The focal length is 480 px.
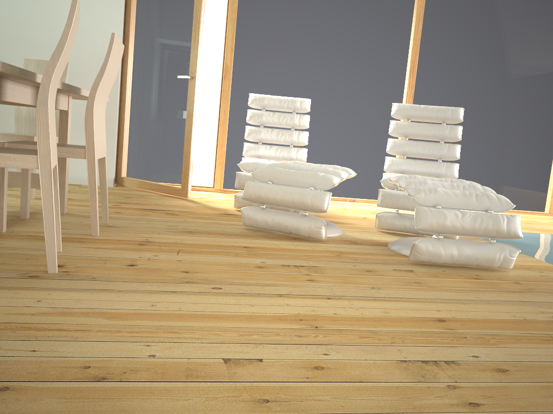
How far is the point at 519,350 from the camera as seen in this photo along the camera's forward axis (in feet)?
4.83

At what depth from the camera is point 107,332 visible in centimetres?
133

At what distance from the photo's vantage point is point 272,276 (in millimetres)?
2014

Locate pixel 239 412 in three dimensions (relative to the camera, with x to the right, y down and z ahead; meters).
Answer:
(-0.08, 0.46, 1.00)

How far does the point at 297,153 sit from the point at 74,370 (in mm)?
3251

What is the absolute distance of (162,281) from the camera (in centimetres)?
182

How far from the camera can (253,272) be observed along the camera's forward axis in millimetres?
2049

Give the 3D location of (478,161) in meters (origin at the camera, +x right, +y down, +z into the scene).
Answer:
(2.19, -0.33, 5.19)

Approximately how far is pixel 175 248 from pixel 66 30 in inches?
42.9

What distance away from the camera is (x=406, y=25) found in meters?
4.86

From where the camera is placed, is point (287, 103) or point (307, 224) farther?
point (287, 103)

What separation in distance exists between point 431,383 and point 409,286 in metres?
0.87

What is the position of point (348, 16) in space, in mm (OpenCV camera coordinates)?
(709, -1744, 4742)

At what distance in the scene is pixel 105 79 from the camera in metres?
2.43

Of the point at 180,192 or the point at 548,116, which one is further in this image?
the point at 548,116

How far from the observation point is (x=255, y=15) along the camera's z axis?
180 inches

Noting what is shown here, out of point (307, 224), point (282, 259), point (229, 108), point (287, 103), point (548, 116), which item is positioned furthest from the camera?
point (548, 116)

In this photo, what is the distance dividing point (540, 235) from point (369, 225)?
57.5 inches

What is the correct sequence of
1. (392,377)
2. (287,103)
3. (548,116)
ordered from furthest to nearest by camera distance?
(548,116) > (287,103) > (392,377)

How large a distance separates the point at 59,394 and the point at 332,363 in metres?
0.66

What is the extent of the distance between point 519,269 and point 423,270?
64 cm

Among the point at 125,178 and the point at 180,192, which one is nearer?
the point at 180,192

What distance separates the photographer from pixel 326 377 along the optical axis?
119 centimetres
